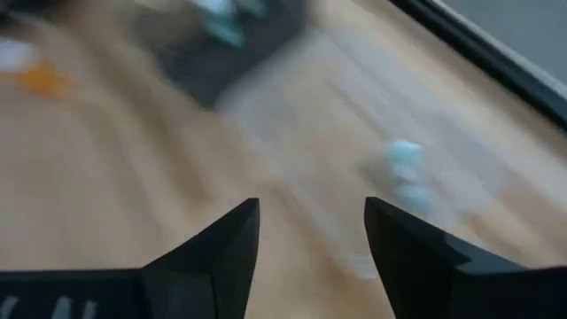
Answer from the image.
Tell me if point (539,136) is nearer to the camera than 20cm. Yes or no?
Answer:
no
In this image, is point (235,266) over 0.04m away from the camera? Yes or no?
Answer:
yes
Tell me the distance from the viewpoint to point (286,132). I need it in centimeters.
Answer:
32.7cm
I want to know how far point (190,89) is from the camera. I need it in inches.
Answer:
14.6in
